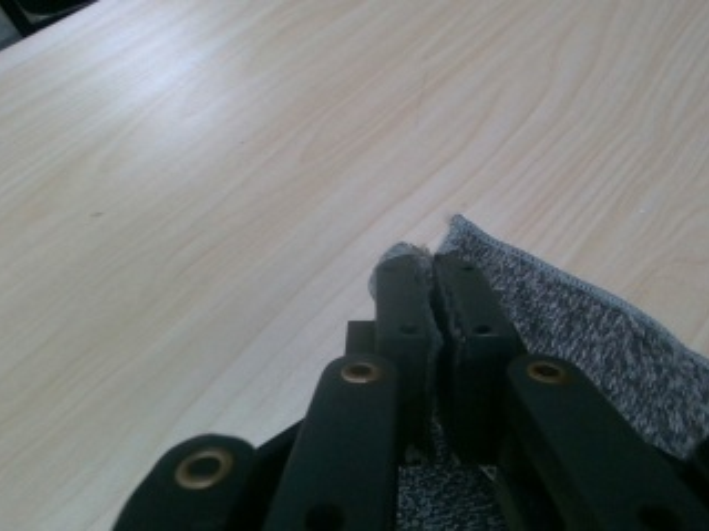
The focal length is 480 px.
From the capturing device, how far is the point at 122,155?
23.9cm

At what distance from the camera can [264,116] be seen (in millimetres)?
252

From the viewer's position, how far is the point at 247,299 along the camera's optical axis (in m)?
0.206

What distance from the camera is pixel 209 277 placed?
0.690 ft

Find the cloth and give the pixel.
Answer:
[597, 332]

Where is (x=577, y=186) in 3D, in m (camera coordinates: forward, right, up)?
(0.233, 0.111, 0.039)

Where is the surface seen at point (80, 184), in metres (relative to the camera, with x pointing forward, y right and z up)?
(0.232, -0.130, 0.038)

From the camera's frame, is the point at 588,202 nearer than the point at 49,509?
No

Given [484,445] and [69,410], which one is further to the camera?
[69,410]

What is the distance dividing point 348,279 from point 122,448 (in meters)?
0.107

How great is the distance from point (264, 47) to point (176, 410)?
20.2cm

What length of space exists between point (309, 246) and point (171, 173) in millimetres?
79

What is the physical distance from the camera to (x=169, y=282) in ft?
0.687

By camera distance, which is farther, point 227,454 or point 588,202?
point 588,202

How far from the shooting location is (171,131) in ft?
0.810

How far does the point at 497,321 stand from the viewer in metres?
0.083

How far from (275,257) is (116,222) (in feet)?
0.249

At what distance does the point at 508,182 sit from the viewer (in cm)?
23.4
